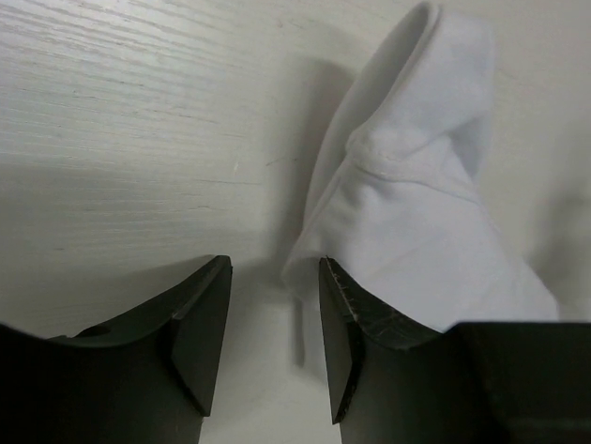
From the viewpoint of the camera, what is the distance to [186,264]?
0.478 ft

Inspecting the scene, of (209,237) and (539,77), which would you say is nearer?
(209,237)

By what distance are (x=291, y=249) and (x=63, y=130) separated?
0.103m

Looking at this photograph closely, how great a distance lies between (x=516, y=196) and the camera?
0.292 m

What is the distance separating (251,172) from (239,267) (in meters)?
0.041

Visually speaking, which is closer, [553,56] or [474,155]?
[474,155]

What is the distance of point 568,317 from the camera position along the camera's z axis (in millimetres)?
431

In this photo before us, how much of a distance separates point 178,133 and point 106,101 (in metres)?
0.025

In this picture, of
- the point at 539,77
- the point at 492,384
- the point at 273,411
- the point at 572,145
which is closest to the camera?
the point at 492,384

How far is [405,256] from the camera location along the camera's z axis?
165 mm

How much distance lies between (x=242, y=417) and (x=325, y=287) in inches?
4.16

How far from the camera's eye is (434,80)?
4.81 inches

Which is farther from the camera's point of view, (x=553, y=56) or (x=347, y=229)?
(x=553, y=56)

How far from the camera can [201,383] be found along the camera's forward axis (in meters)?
0.096

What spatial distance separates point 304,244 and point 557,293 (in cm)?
37.6

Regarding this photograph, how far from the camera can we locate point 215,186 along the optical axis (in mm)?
145

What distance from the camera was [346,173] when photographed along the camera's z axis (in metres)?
0.138

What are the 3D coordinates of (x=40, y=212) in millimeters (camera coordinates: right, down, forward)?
(-81, -3, 114)

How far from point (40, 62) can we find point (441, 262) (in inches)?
6.95

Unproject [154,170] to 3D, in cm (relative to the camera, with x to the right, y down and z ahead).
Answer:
(-5.1, -1.8, 13.1)

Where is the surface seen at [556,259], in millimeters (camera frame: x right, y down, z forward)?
(262, 38, 372)

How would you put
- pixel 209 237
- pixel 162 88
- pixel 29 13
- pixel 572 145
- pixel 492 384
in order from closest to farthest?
pixel 492 384 → pixel 29 13 → pixel 162 88 → pixel 209 237 → pixel 572 145

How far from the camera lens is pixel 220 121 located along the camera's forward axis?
0.141 m
